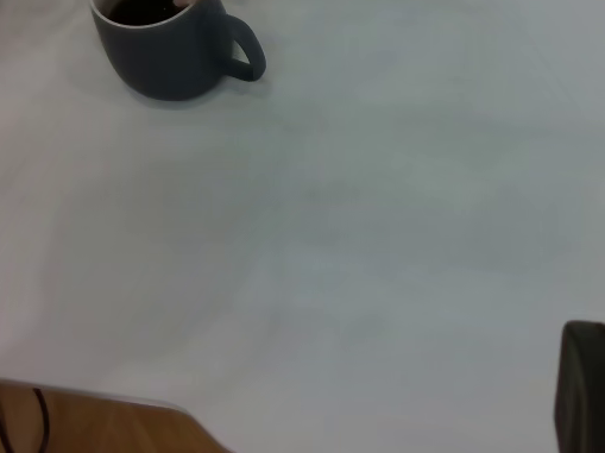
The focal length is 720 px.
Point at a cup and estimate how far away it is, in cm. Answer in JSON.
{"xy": [177, 57], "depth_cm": 53.9}
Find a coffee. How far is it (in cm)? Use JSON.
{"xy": [147, 6], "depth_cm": 56.5}
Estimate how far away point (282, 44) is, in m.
0.615
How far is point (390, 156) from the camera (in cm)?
56.0
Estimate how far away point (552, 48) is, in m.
0.616
